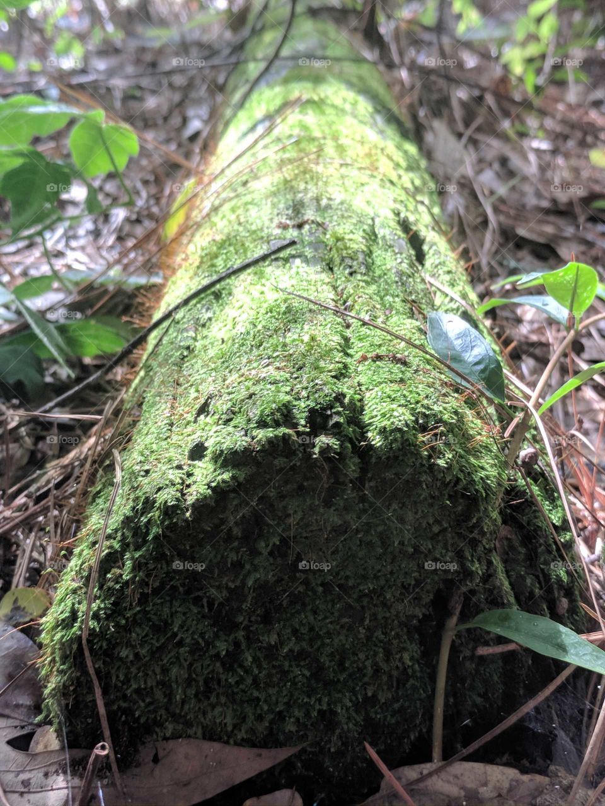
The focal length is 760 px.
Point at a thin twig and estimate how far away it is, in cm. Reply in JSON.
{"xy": [87, 622], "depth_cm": 38.1}
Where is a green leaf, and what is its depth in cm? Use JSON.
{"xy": [80, 337], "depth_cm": 60.9}
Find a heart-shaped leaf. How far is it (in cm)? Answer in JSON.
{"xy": [466, 353], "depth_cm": 42.4}
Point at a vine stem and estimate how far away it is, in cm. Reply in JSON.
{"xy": [535, 397], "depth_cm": 43.3}
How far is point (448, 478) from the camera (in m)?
0.381
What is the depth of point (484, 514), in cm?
39.3
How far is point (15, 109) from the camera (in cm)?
59.1
